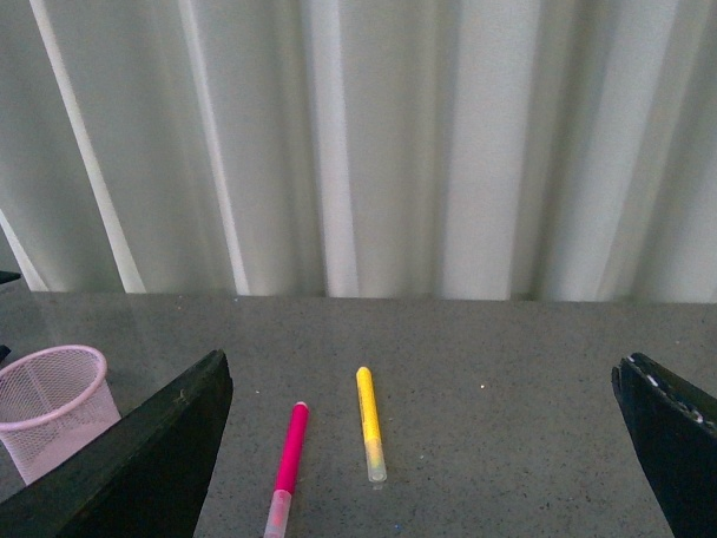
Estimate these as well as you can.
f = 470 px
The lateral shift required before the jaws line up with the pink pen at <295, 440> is 8.4 centimetres to the left.
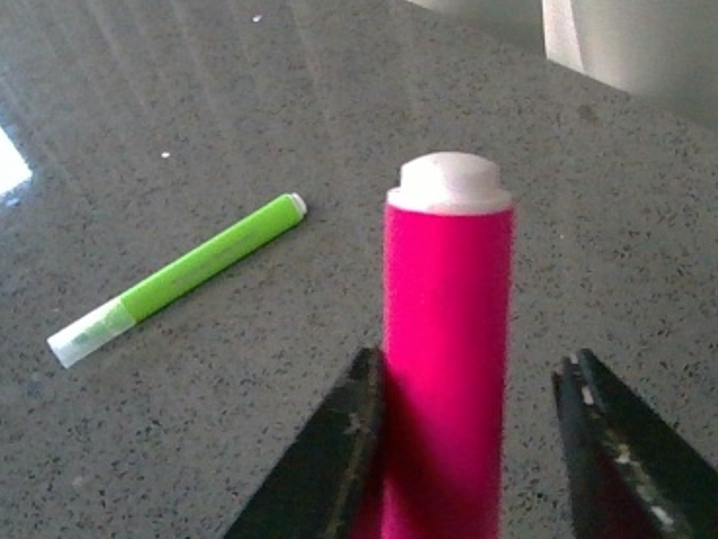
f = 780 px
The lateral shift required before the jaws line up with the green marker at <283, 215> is 6.5 centimetres to the left.
